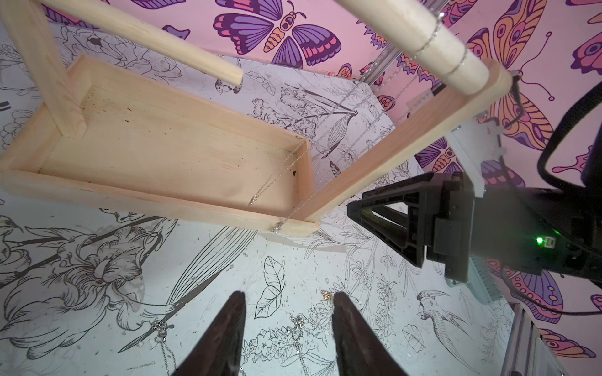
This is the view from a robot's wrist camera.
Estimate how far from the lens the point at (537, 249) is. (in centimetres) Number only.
14.5
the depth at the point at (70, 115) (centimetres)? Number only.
20.0
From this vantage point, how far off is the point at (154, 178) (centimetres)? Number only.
24.3
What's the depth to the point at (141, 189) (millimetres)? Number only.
232
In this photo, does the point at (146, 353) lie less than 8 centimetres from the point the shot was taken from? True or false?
False.
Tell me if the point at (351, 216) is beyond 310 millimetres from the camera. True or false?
False.
